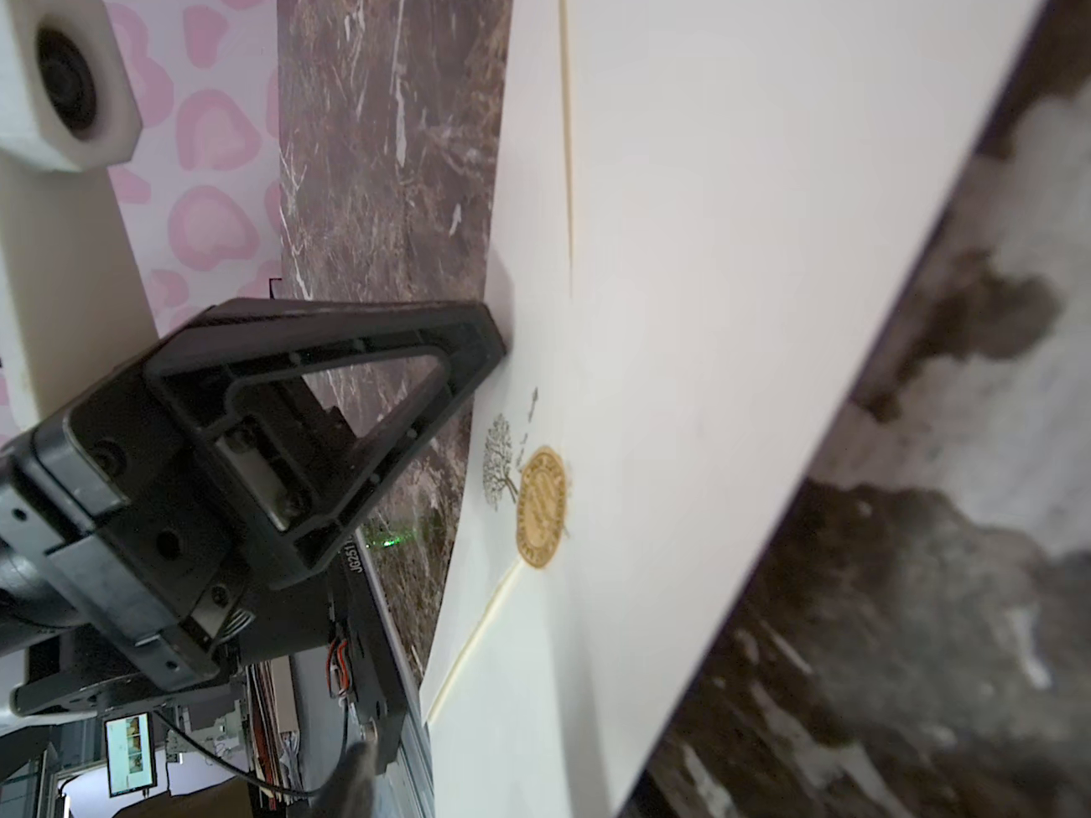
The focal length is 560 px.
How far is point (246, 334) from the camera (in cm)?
13.6
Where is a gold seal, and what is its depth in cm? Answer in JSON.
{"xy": [541, 506], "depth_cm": 13.7}
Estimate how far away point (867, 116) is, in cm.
6.3
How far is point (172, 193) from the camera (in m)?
0.472
